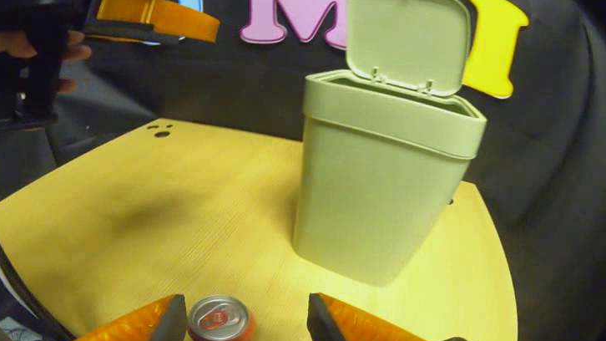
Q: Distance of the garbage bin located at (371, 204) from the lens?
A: about 295 millimeters
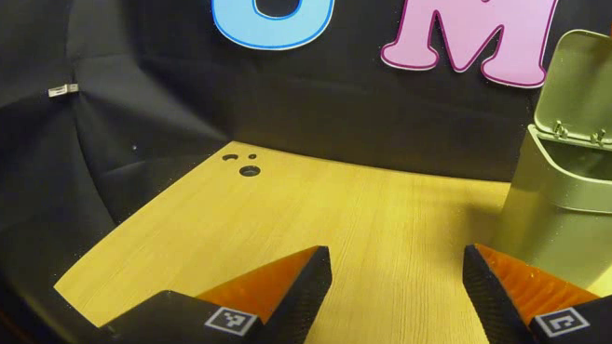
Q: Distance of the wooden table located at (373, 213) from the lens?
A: about 603 millimeters
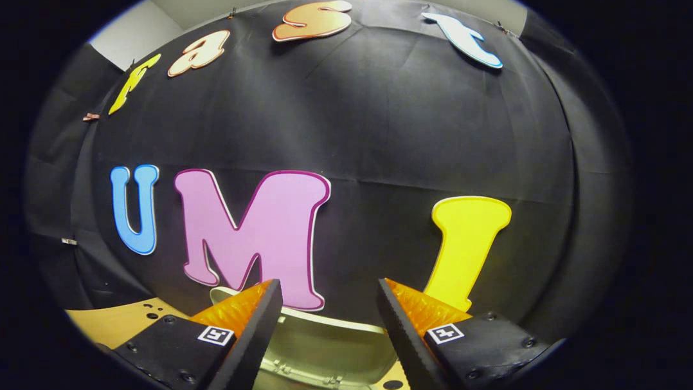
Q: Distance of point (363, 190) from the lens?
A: about 305 millimeters
